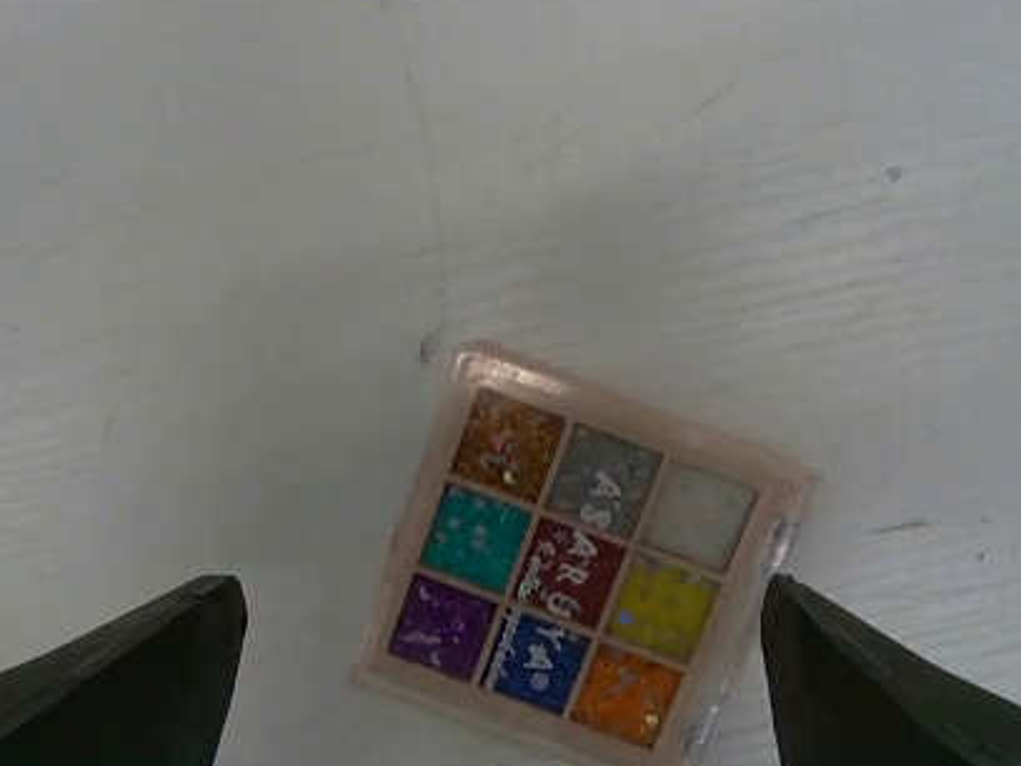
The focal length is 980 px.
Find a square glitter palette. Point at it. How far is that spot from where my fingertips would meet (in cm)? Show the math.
Where the fingertips would meet: at (499, 607), depth ≈ 14.9 cm
Square glitter palette: at (586, 546), depth ≈ 18.7 cm
Ahead = object depth − fingertip depth = 18.7 − 14.9 = 3.8 cm
Right of the fingertips ≈ 1.5 cm
Down from the fingertips ≈ -0.7 cm
Total distance = √(ahead² + right² + down²) = √(3.8² + 1.5² + (-0.7)²) = 4.1 cm
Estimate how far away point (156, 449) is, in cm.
19.4
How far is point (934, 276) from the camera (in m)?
0.18
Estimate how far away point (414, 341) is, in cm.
18.7
